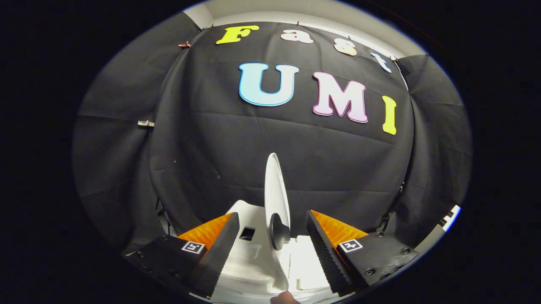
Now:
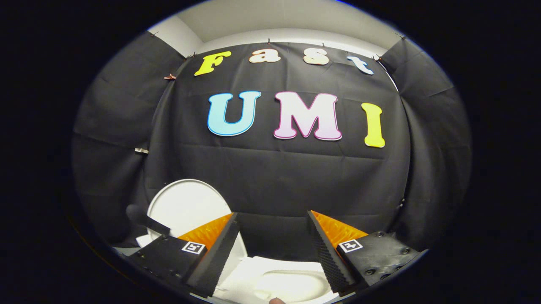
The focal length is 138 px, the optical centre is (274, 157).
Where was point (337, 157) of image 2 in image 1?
[362, 138]
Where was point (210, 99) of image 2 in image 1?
[241, 66]
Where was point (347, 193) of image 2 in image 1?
[366, 170]
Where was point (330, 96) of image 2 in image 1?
[360, 84]
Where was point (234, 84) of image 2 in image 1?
[268, 56]
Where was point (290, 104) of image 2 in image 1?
[327, 84]
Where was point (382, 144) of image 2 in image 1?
[394, 132]
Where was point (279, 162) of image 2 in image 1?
[316, 137]
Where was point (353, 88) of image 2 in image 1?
[376, 81]
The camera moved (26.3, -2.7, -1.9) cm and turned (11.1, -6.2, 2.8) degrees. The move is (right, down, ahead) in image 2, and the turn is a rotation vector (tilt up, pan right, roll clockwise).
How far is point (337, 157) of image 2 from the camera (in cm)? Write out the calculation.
Match in image 1: (362, 138)
Lens distortion: too large to triangulate
Estimated depth ≈ 67.0 cm
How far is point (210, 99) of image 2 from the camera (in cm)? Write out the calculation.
Match in image 1: (241, 66)
Lens distortion: too large to triangulate
Estimated depth ≈ 74.3 cm
